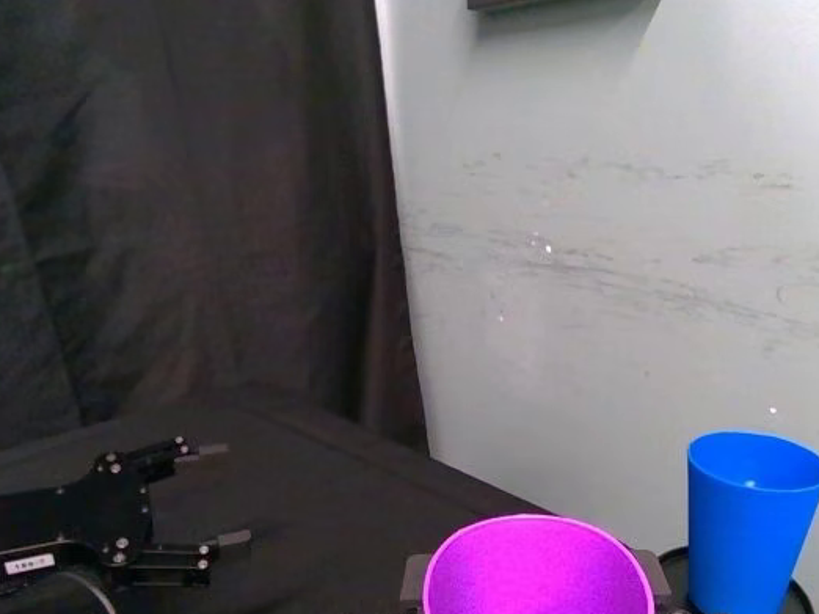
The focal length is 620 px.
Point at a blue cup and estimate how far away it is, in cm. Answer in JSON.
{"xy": [744, 515], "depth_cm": 27.3}
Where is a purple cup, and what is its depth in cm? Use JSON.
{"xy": [538, 602], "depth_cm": 16.8}
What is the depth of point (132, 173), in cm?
72.6
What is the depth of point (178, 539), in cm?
52.7
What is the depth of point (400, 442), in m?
1.058
